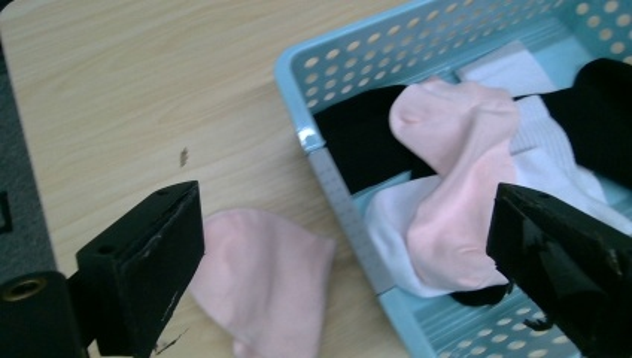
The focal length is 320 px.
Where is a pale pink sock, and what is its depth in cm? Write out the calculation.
Pixel: (453, 121)
Edges: (454, 85), (454, 290)
Span in pixels = 290 - 85 = 205 px
True span ≈ 15.2 cm
Distance from the camera = focal length × true span / span in pixels = 320 × 15.2 / 205 = 23.7 cm
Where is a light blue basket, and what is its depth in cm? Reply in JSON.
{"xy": [413, 42], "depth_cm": 23.6}
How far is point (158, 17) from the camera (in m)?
0.300
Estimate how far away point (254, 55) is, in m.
0.289
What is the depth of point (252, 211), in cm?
23.3
